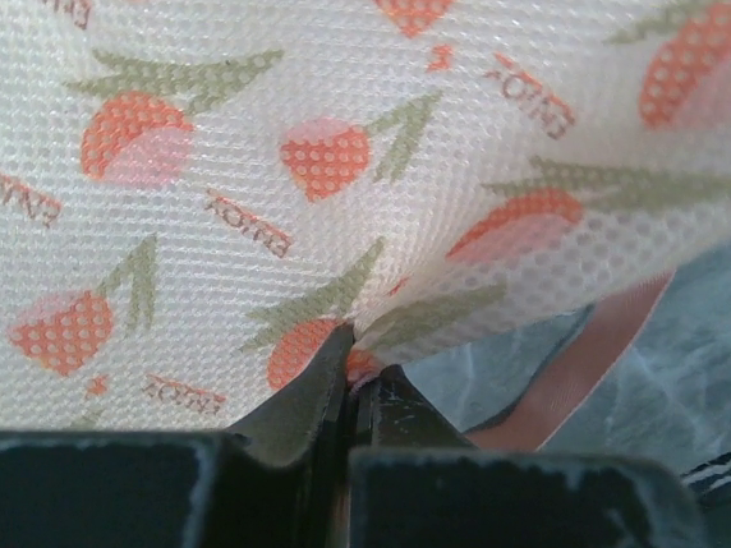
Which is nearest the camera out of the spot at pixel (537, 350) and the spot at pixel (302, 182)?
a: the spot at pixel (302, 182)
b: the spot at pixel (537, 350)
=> a
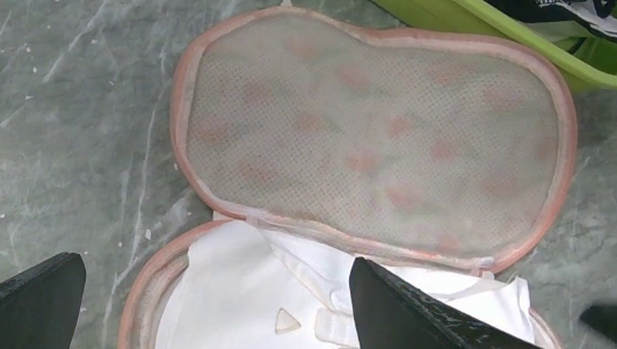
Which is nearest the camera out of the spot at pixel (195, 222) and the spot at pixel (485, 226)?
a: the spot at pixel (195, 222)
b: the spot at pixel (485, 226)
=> a
